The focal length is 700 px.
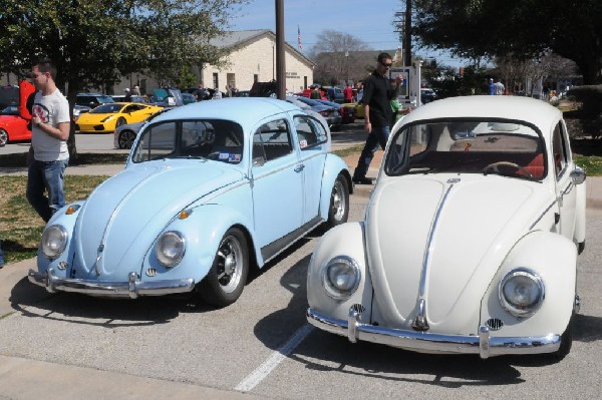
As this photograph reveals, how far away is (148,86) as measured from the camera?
61750mm

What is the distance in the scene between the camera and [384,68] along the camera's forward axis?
10484 mm

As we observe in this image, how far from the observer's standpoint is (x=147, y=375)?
180 inches

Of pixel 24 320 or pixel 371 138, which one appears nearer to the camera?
pixel 24 320

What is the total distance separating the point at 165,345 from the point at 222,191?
1.50 m

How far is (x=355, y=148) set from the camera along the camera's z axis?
17125mm

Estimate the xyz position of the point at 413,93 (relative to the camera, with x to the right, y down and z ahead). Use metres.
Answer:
(3.77, -3.55, 23.45)

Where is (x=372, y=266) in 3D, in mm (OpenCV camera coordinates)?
(468, 432, 4582)

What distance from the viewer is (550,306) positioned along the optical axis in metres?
4.16

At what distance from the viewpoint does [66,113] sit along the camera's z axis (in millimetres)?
6852

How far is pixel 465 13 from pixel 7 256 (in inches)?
668

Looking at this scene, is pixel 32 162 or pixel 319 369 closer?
pixel 319 369

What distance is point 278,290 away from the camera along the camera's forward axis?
631 centimetres

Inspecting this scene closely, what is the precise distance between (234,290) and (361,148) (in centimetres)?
1155

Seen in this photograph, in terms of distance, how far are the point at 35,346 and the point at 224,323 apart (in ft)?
4.56

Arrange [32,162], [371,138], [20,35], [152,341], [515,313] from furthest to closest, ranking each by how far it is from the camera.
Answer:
[20,35] → [371,138] → [32,162] → [152,341] → [515,313]

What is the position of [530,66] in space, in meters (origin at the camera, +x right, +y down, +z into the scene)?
(14.73, -8.57, 45.16)

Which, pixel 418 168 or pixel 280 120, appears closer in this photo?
pixel 418 168

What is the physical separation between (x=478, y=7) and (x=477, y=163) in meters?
14.4

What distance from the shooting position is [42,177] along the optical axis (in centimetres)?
700

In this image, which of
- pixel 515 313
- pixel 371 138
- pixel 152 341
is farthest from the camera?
pixel 371 138

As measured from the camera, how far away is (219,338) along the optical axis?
519 cm

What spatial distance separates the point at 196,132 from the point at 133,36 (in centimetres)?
829
